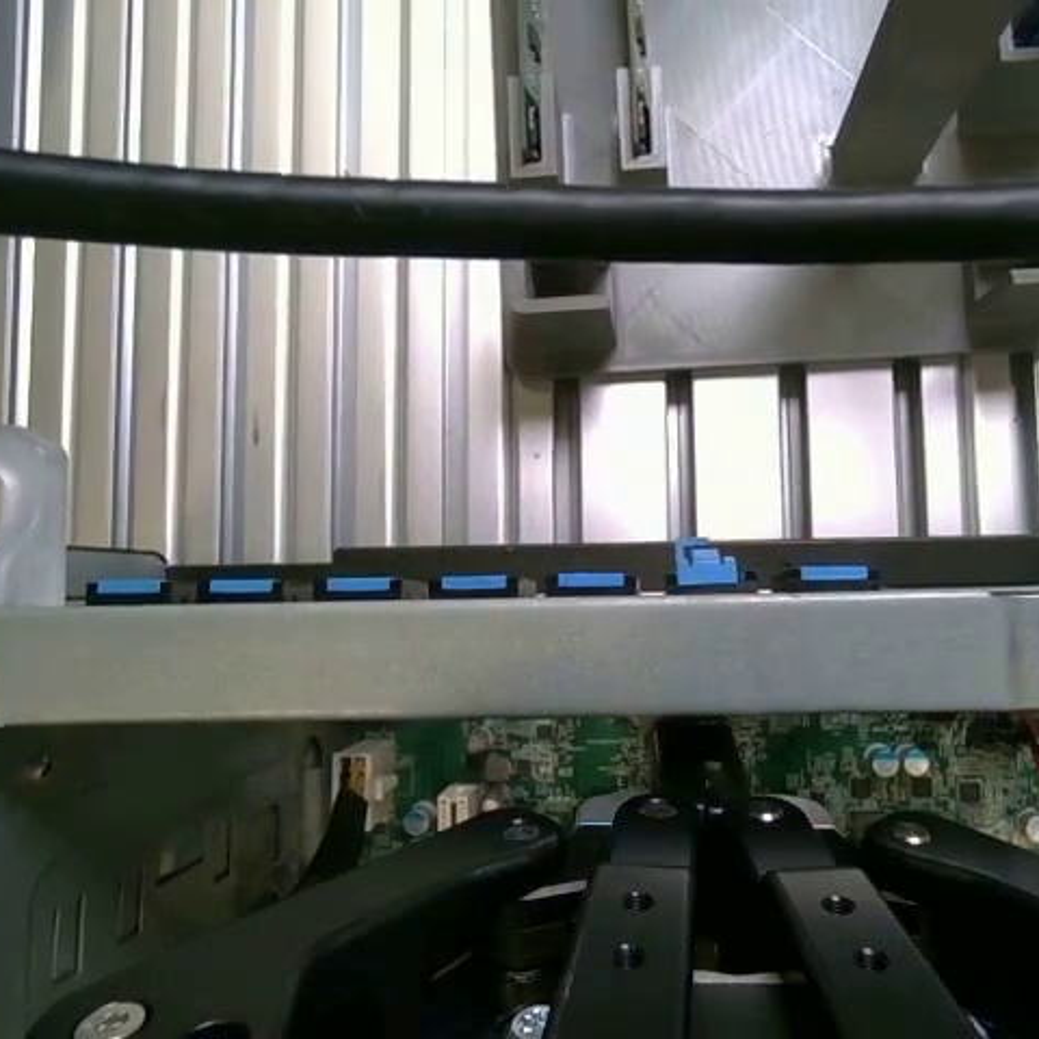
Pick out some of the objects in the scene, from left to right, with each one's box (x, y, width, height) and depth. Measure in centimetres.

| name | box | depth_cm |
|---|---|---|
| blue plastic clip | [93, 578, 74, 19] | 14.4 |
| blue plastic clip | [208, 578, 69, 19] | 14.4 |
| blue plastic clip | [325, 576, 73, 19] | 14.3 |
| blue plastic clip | [437, 574, 76, 21] | 14.3 |
| blue plastic clip | [554, 571, 76, 20] | 14.1 |
| blue plastic clip | [675, 539, 67, 48] | 15.4 |
| blue plastic clip | [799, 565, 71, 19] | 14.3 |

